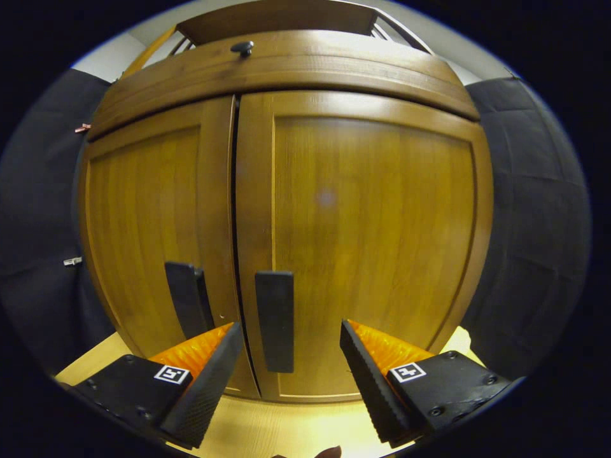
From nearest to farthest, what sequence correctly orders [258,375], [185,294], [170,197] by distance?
[185,294]
[170,197]
[258,375]

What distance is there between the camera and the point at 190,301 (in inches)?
6.16

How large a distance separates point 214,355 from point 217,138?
0.656 ft

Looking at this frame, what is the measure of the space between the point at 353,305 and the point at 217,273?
0.489 feet

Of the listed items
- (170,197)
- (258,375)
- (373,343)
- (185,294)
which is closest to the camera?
(373,343)

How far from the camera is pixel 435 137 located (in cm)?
16.7

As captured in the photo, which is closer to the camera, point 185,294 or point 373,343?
point 373,343

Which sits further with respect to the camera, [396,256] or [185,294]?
[396,256]

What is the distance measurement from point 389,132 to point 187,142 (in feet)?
0.66

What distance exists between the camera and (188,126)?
16.1cm

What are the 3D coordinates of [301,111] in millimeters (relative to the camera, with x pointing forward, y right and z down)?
(162, -1, -126)

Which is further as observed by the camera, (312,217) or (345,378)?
(345,378)

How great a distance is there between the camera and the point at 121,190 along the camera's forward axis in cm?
17.0

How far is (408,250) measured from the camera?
19.0 centimetres

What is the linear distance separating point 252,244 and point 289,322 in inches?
3.51

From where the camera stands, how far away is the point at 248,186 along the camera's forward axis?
17.5 centimetres

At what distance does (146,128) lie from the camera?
15.6cm

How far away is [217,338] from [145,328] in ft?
0.78

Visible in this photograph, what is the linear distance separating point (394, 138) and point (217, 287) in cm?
25.0

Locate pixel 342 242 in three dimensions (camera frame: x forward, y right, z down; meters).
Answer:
(0.188, 0.034, 0.014)

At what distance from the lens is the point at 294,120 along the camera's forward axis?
0.16m

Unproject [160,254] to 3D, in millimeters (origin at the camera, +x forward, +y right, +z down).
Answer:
(187, -164, 33)

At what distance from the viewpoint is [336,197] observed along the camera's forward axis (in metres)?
0.18
